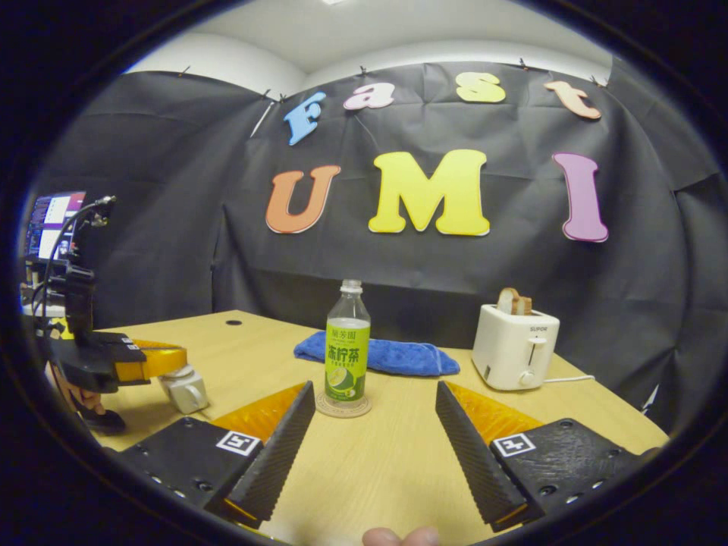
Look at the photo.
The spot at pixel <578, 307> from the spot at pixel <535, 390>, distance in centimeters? 31.5 cm
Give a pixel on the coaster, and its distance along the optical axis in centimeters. <338, 412>, 30.3 cm
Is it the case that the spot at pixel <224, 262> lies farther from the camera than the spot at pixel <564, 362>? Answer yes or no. yes
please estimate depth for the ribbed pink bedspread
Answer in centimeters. ribbed pink bedspread not visible
